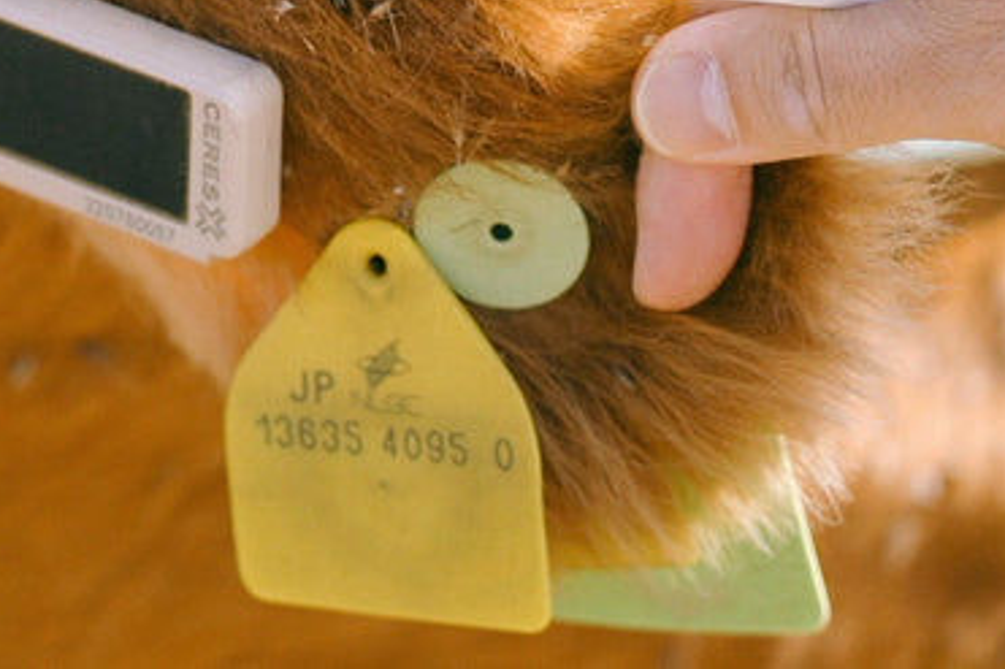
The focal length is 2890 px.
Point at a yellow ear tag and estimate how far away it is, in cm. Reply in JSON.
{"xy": [383, 448], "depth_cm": 49.9}
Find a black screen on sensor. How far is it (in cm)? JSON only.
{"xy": [66, 109], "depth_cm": 49.6}
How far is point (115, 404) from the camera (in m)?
0.640
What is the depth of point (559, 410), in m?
0.487
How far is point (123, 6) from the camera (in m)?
0.493
